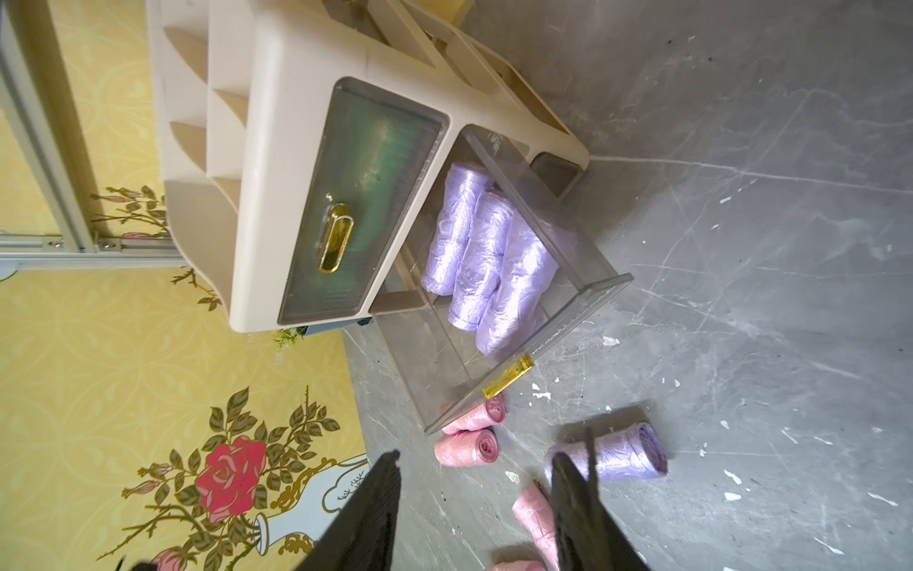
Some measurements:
1. For the fingertips to meet the drawer handle located at 340,222, what sideways, vertical and forward/back shift is required?
left 80mm, up 31mm and forward 134mm
2. For the fingertips to meet the lilac roll located at 483,258, what sideways, vertical and forward/back shift is required?
right 12mm, up 0mm and forward 157mm
3. For the fingertips to meet the purple roll located at 467,181, what sideways, vertical and forward/back shift is required?
right 0mm, up 48mm and forward 179mm
4. Check whether the pink roll located at 467,448 sits less than 100mm away from the jaw tips.
no
